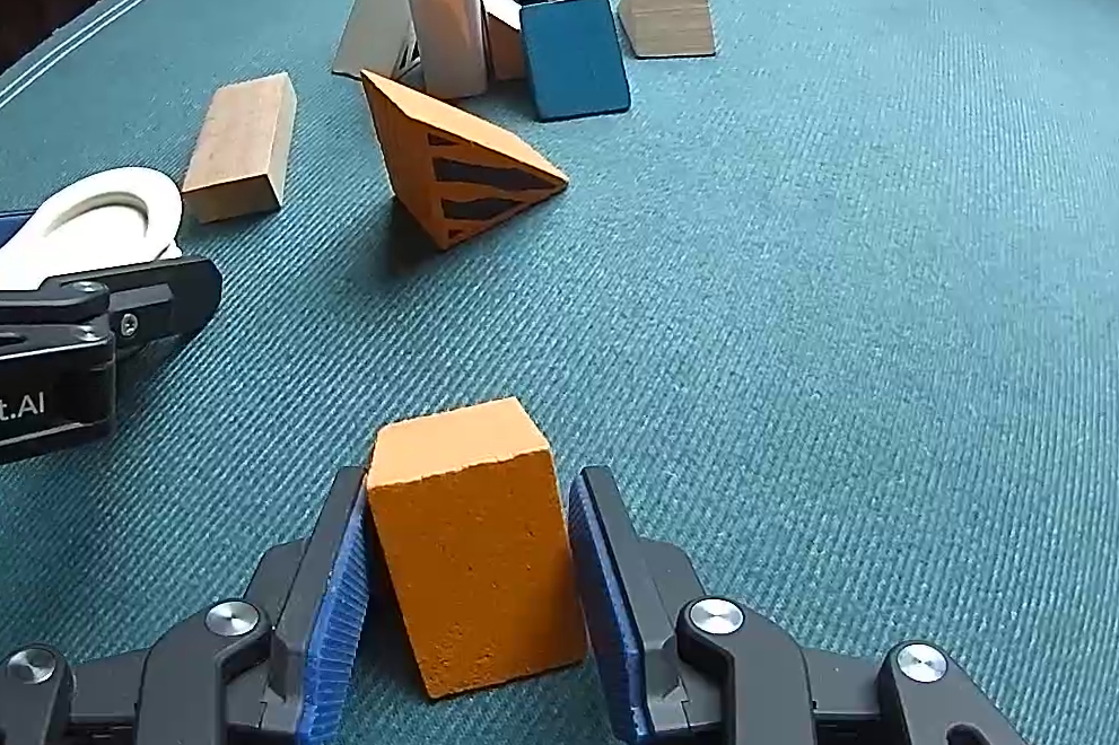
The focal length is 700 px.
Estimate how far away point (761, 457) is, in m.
0.130
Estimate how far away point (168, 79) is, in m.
0.271
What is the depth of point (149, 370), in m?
0.166
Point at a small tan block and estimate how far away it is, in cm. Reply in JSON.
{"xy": [664, 19], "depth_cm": 22.7}
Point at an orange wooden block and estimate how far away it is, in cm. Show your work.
Location: (469, 545)
Edges: (387, 567), (565, 527)
Apparent size = √((565 - 387)² + (567 - 527)²) = 182 px
Real size ≈ 2.9 cm
Depth = focal length · real size / apparent size = 700 · 2.9 / 182 = 11.2 cm
